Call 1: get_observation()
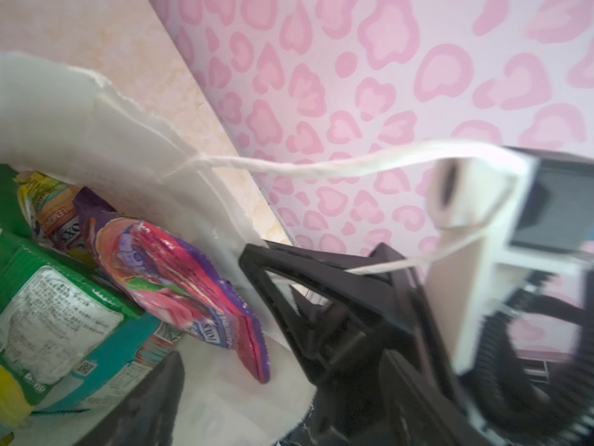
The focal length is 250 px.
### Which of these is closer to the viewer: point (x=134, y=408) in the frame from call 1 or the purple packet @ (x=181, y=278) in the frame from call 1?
point (x=134, y=408) in the frame from call 1

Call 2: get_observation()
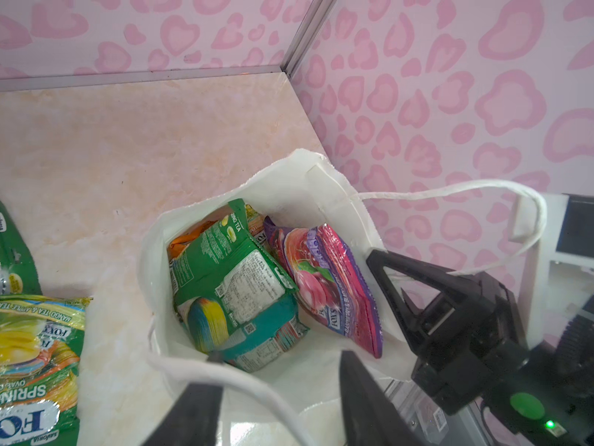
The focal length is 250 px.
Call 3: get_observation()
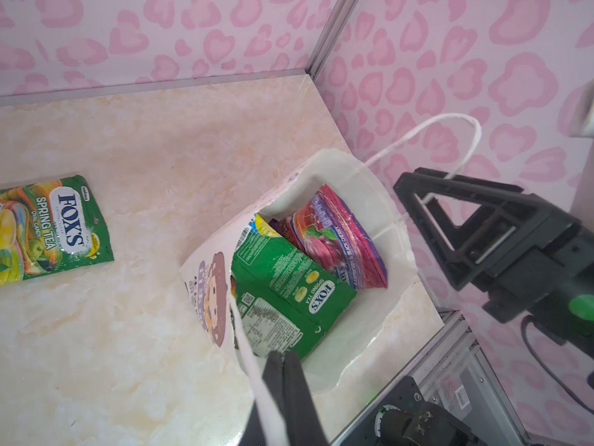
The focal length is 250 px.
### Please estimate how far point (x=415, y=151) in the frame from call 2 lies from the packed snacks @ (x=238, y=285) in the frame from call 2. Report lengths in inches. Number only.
18.1

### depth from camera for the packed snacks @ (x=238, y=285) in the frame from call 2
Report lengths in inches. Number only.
10.5

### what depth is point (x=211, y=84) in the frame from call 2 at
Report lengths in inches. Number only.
20.3

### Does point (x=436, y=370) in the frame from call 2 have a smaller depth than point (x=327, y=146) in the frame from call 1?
Yes.

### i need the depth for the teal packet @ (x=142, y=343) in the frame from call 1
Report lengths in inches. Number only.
8.4

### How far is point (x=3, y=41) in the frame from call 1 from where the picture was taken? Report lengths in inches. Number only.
10.4

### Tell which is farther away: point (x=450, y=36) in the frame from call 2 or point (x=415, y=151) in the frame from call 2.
point (x=415, y=151) in the frame from call 2

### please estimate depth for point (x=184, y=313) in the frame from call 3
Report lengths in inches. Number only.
15.5

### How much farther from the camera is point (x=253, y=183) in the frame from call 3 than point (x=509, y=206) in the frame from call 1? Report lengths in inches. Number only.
17.0

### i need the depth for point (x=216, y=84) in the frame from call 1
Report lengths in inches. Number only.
20.5

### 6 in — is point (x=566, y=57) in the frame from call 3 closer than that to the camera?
No.

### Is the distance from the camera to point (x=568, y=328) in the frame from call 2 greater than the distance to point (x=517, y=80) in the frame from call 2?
No.

